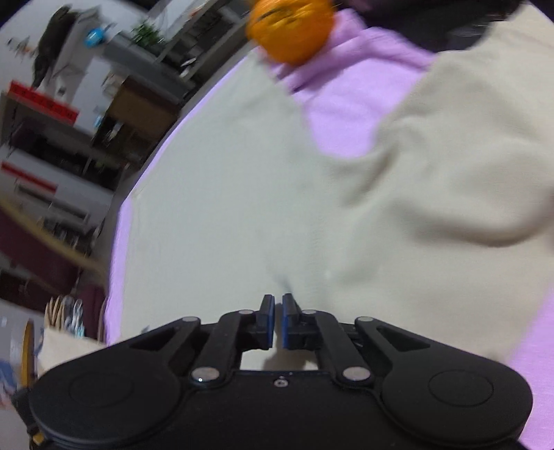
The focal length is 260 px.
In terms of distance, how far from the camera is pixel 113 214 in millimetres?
2705

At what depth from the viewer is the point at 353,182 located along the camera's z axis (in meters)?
0.160

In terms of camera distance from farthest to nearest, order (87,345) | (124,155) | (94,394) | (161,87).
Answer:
(124,155) → (161,87) → (87,345) → (94,394)

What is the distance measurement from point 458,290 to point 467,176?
0.062m

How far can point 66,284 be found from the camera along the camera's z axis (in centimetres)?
55.8

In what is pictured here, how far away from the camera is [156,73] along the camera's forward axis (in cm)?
167.5

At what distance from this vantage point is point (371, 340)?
0.243ft

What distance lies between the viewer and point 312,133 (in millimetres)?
199

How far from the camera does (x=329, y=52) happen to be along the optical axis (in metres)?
0.195

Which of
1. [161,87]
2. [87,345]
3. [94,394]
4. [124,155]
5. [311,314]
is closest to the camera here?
[94,394]

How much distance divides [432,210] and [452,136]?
2.04 inches

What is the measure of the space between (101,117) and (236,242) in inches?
109.93

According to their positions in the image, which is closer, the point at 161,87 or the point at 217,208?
the point at 217,208

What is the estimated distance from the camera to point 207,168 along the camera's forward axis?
298 mm

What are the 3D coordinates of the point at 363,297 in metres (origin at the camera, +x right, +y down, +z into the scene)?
(0.044, 0.031, 0.133)

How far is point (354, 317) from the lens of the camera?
0.434 ft

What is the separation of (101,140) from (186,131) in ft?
7.729

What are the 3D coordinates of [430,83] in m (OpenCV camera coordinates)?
(0.106, -0.111, 0.136)

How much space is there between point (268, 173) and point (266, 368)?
0.154 metres

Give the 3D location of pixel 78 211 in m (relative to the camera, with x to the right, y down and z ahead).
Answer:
(-3.051, -0.422, 2.949)

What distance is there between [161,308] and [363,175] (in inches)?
10.33

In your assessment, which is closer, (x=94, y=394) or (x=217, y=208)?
(x=94, y=394)

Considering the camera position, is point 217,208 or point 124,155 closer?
point 217,208
